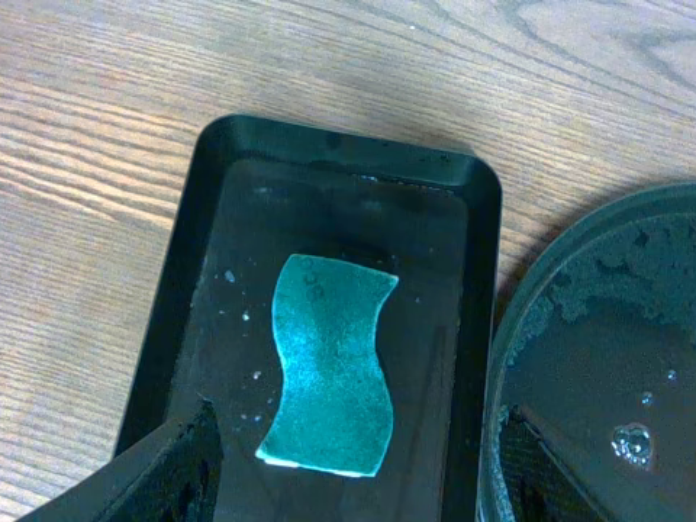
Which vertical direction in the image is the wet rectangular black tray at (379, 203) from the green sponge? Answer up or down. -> up
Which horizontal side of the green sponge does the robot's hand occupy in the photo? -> right
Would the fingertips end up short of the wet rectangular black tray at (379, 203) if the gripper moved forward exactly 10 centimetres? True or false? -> true
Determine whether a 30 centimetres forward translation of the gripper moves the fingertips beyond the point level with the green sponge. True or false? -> true
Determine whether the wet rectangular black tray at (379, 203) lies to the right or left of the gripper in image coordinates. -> right
